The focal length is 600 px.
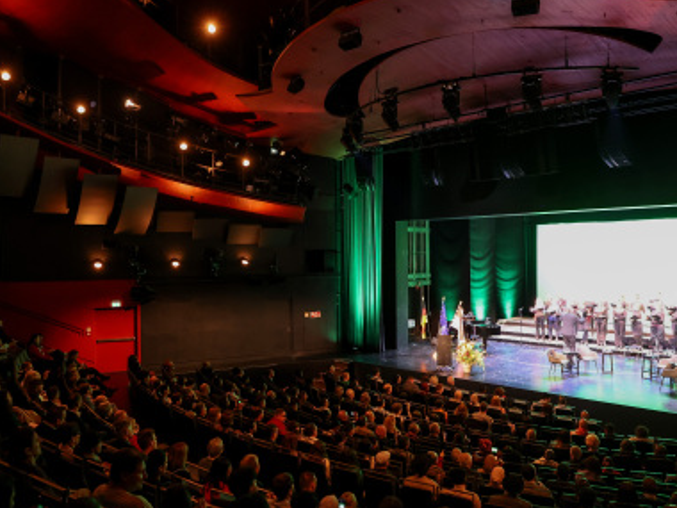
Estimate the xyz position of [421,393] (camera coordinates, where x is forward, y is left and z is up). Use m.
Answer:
(11.56, -1.57, -2.67)

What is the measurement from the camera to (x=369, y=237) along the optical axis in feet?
64.1

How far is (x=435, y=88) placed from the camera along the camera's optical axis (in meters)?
14.6

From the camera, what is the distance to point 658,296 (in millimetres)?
16458

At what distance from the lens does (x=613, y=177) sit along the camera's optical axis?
14.6m

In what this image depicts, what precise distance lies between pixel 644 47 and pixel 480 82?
4.05m

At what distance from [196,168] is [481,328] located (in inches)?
402

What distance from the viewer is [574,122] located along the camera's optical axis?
14112 mm

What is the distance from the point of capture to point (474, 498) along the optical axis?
525cm

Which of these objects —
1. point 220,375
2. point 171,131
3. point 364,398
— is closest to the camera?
point 364,398

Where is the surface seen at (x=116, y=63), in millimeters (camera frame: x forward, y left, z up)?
(13916, 5219, 4463)

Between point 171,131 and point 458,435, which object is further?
point 171,131

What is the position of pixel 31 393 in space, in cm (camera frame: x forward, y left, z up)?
(731, 385, -174)

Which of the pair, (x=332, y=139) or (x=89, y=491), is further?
(x=332, y=139)

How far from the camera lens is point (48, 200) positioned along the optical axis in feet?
39.8

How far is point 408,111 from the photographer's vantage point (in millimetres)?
16724

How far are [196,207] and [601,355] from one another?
36.5 feet

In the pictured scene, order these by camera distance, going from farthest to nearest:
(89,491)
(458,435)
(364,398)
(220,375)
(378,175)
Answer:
1. (378,175)
2. (220,375)
3. (364,398)
4. (458,435)
5. (89,491)

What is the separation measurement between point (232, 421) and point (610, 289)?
44.7ft

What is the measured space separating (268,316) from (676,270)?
37.6 feet

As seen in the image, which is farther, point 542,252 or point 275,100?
point 542,252

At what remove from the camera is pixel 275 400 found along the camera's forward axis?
1008cm

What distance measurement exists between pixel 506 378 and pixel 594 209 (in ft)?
15.6
